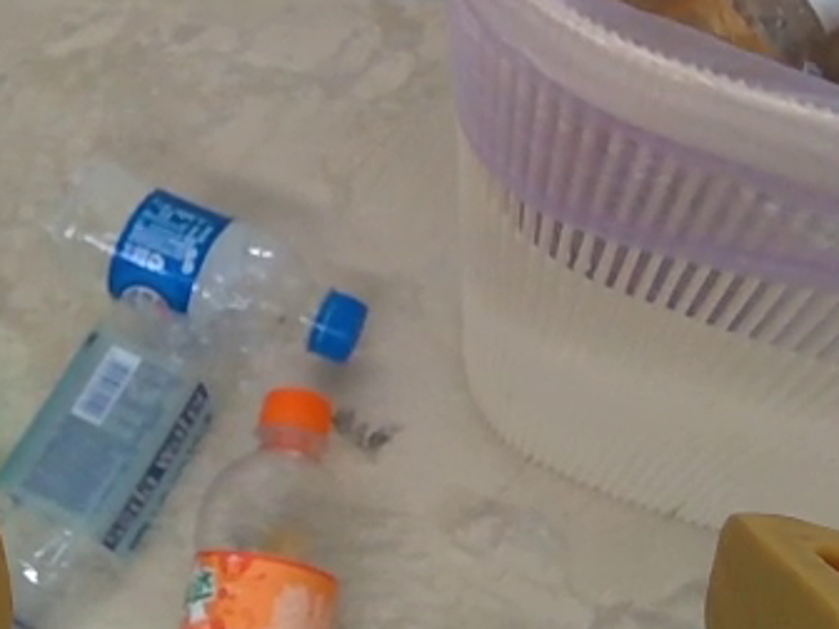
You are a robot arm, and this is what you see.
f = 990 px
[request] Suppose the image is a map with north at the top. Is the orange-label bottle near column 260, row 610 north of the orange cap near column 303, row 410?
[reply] No.
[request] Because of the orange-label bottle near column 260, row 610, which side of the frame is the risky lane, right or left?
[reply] Left.
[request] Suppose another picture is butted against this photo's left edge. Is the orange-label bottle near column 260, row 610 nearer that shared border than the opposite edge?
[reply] Yes.
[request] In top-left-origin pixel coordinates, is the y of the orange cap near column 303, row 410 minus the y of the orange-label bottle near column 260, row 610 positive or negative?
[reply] Negative.
